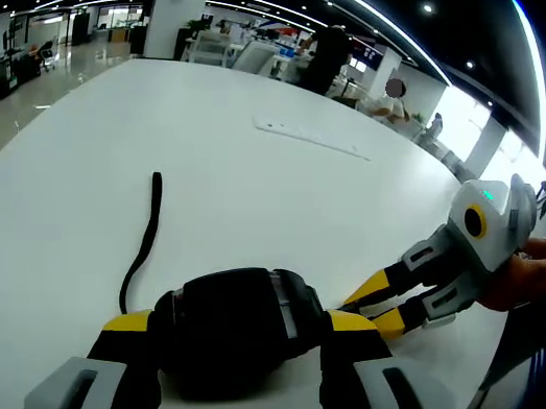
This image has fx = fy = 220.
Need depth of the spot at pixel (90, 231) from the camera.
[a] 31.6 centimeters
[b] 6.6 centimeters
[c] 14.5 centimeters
[c] 14.5 centimeters
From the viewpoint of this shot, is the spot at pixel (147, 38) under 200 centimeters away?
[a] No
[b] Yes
[a] No
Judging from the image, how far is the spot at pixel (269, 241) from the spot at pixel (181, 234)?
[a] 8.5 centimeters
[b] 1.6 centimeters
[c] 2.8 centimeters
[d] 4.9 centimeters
[a] 8.5 centimeters
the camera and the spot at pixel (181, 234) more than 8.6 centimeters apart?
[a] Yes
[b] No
[a] Yes
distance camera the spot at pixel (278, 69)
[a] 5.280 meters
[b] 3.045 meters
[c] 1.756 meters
[b] 3.045 meters
